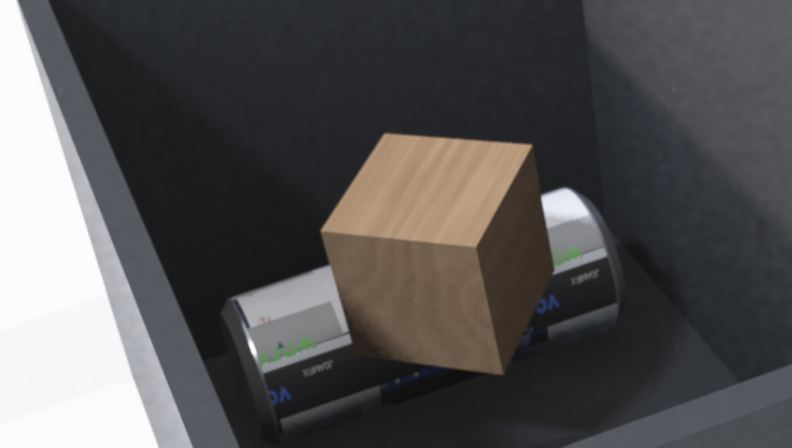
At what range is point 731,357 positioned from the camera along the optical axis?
1.973 ft

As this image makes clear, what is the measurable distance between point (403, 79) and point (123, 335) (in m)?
0.133

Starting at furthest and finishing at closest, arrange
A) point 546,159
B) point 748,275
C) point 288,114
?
1. point 546,159
2. point 288,114
3. point 748,275

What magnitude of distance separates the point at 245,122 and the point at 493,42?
94 mm

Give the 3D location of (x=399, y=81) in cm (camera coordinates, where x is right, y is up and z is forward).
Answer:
(0.1, 5.0, 62.4)

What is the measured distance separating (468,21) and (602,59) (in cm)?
5.1

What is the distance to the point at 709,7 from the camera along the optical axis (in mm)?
526

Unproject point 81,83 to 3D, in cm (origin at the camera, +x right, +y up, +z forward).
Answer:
(-8.8, 3.9, 49.6)

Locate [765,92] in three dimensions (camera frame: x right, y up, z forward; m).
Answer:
(0.106, 0.038, 0.507)

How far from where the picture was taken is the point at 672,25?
1.831 feet

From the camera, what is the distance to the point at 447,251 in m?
0.519

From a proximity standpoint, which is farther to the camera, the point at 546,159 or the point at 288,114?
the point at 546,159

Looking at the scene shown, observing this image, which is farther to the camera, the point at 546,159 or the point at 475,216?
the point at 546,159

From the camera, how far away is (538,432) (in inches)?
23.48

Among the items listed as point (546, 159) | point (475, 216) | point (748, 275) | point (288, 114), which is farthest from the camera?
point (546, 159)

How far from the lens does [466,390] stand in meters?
0.620

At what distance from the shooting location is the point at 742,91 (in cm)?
52.3

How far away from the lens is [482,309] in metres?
0.529

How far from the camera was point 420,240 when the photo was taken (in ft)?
1.711

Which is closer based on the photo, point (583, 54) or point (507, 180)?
point (507, 180)

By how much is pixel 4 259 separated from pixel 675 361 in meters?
0.292

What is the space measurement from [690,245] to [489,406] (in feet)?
0.291
